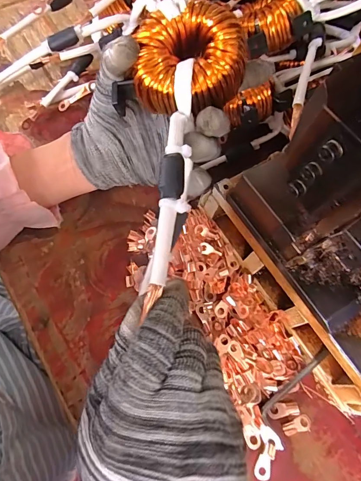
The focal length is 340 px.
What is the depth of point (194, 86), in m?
0.198
